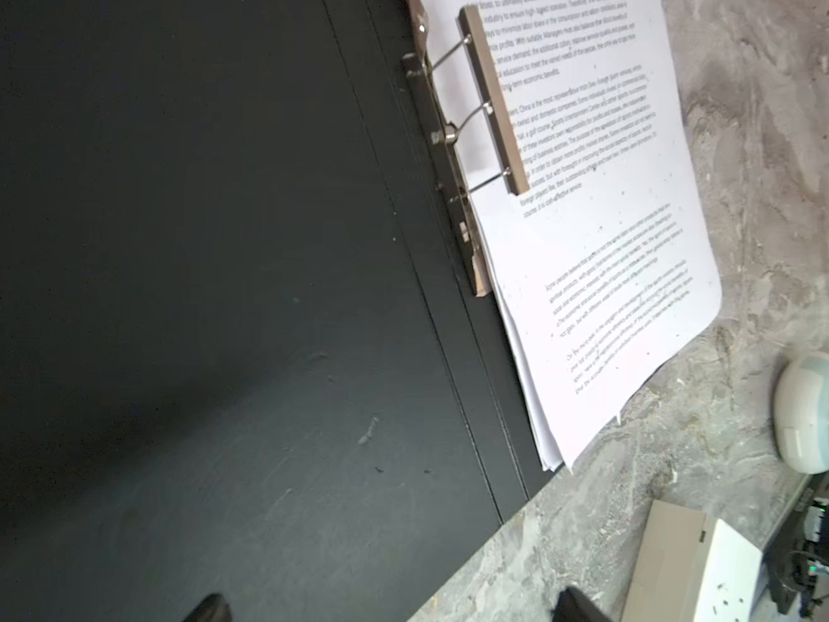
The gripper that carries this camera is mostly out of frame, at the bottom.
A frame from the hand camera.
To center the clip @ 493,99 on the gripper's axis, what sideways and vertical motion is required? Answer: It needs 4.4 cm right and 10.3 cm up.
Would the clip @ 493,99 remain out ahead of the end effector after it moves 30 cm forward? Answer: nope
